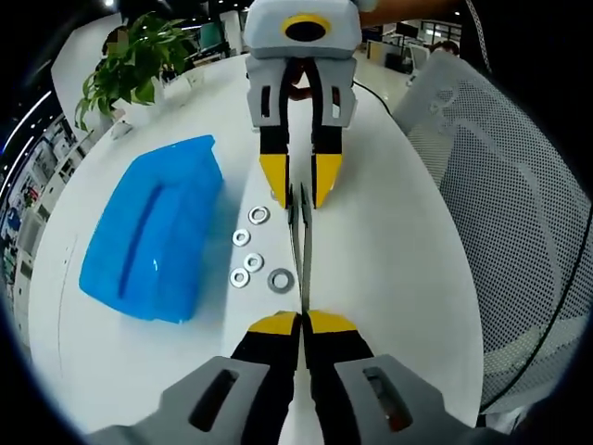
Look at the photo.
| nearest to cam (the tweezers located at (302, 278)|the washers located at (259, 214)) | the tweezers |
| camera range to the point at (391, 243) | 15 centimeters |
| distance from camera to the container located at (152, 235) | 16 centimeters |
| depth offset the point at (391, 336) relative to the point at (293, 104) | -20 centimeters |
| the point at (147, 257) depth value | 15 centimeters |
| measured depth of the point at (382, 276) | 13 centimeters |
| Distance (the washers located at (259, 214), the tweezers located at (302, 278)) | 7 centimeters |
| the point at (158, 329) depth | 11 centimeters |
